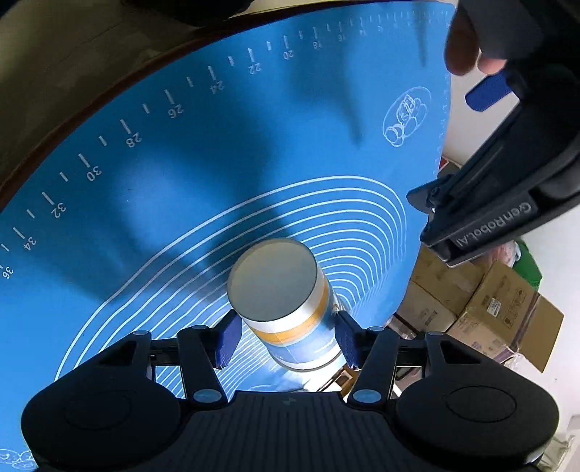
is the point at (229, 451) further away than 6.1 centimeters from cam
no
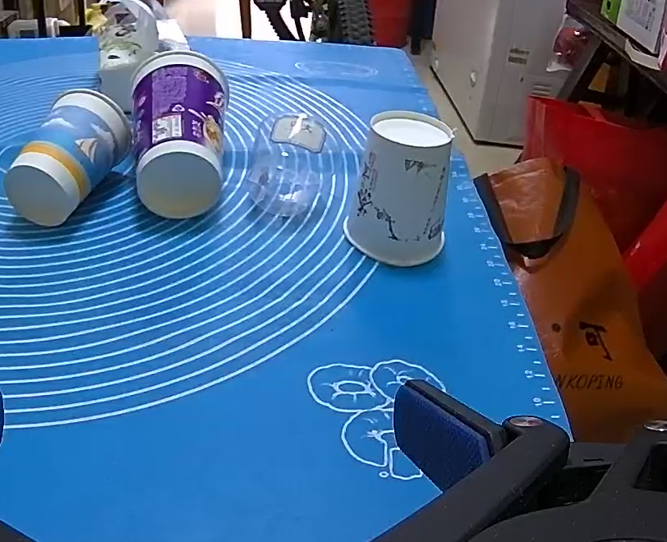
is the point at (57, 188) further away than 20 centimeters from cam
yes
